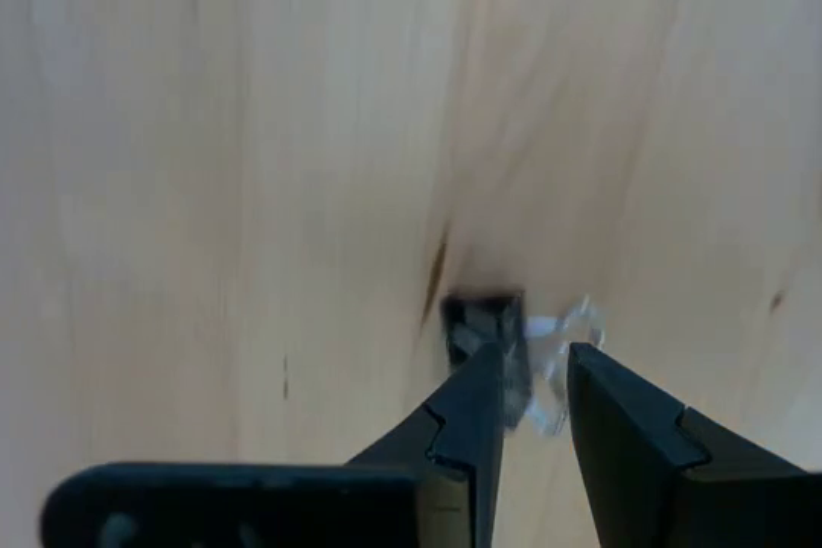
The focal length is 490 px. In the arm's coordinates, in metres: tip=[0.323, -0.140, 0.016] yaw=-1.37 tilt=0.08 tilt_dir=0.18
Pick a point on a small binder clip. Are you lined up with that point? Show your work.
Small binder clip: at (484, 317)
Where the gripper would land: (514, 328)
Gap right in the image: about -0.008 m
Gap up in the image: about 0.004 m
Image right, in the arm's axes = (cos(yaw), sin(yaw)) = (cos(-1.37), sin(-1.37)) = (0.199, -0.980)
Image up, in the arm's axes = (-sin(yaw), cos(yaw)) = (0.980, 0.199)
Move = gap right * image right + gap up * image up = -0.008 * (0.199, -0.980) + 0.004 * (0.980, 0.199) = (0.002, 0.009) m
Target = tip + move = (0.323, -0.140) + (0.002, 0.009) = (0.325, -0.131) m
Distance to move = sqrt(0.002^2 + 0.009^2) = 0.009 m
Lined up (within 0.02 m)? 0.009 < 0.02, so yes
